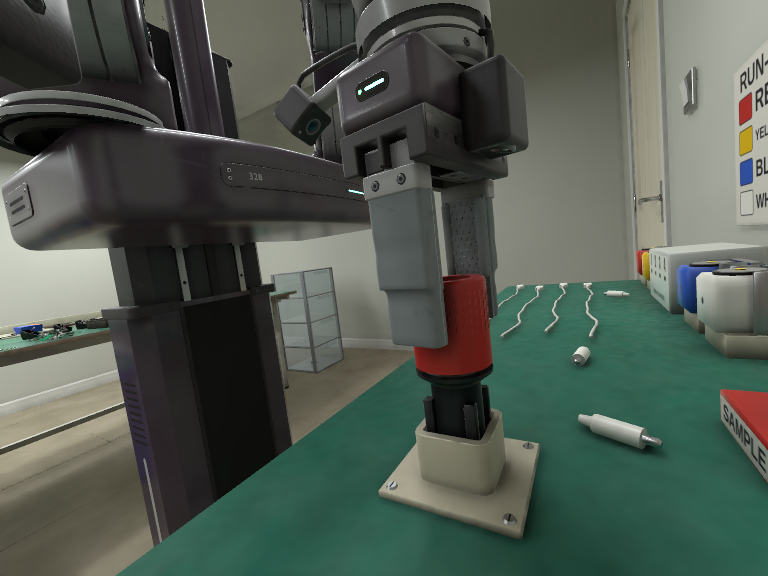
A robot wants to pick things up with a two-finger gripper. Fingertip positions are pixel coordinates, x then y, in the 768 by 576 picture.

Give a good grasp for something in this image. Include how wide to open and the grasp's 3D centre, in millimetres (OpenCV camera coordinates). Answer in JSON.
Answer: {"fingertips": [[588, 452], [615, 416]], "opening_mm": 54, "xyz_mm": [143, 95, 221]}

